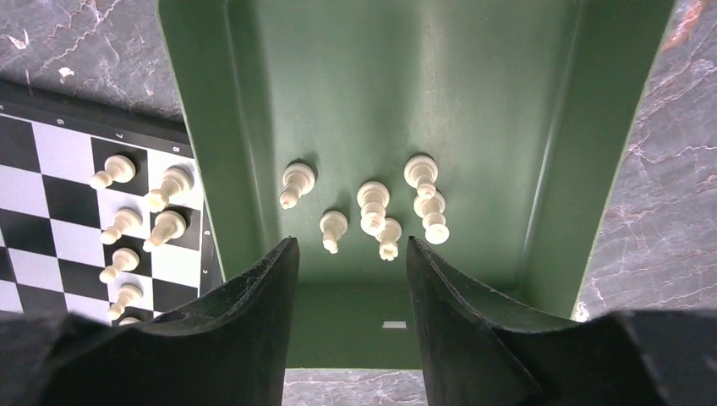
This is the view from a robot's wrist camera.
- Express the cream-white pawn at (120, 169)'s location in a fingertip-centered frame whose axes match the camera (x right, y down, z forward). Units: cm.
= -12.9, -3.7, 5.1
